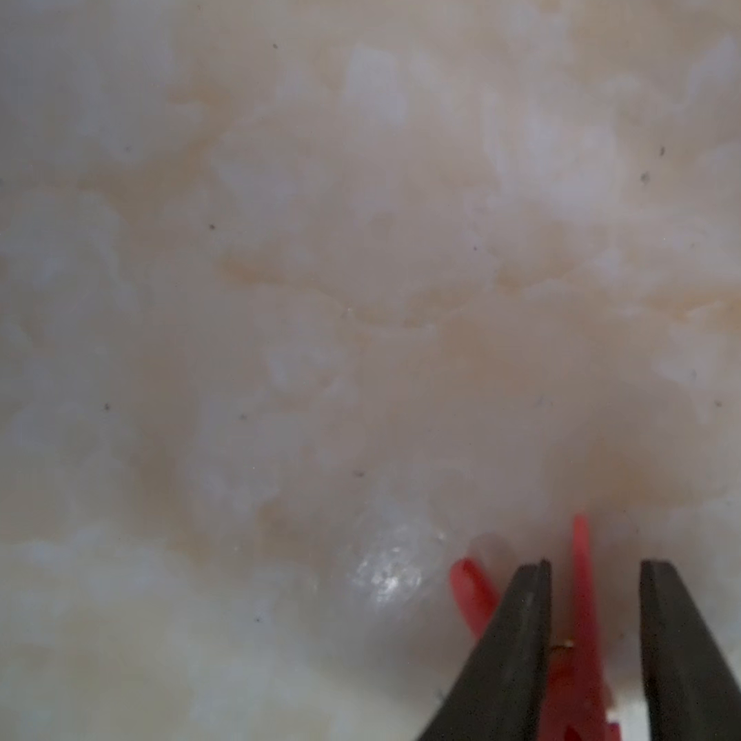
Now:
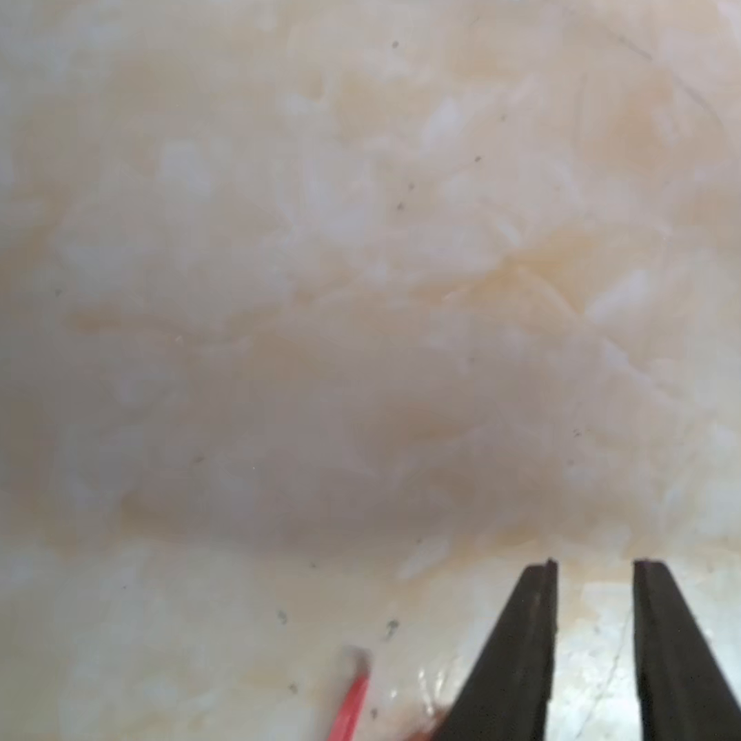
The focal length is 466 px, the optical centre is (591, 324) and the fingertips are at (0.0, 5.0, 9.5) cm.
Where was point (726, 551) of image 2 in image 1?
out of view
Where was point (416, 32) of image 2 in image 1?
out of view
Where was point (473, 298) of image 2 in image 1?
[728, 319]
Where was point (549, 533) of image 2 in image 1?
out of view
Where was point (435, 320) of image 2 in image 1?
[674, 342]
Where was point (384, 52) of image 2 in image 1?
out of view
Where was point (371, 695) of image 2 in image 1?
out of view
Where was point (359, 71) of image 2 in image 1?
out of view
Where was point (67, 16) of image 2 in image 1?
out of view
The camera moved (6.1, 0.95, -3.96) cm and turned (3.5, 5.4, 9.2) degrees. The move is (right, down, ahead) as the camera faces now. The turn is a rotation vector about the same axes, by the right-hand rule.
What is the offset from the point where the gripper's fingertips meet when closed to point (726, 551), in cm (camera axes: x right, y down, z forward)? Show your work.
Match in image 1: out of view, so can't triangulate
Depth by eye: about 15.0 cm
Right of the camera: about 4.3 cm
Down from the camera: about 6.8 cm
From the fingertips = (right, down, depth) - fingertips = (4.3, 6.8, 15.0) - (0.0, 5.0, 9.5) = (4.3, 1.8, 5.5) cm
Is that point where the fingertips would close? no
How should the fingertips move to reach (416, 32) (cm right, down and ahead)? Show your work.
Match in image 1: out of view, so can't triangulate
Depth by eye: about 16.3 cm
Right of the camera: about -6.1 cm
Down from the camera: about -9.6 cm
From the fingertips = (right, down, depth) - fingertips = (-6.1, -9.6, 16.3) - (0.0, 5.0, 9.5) = (-6.1, -14.6, 6.8) cm
Is that point where the fingertips would close? no
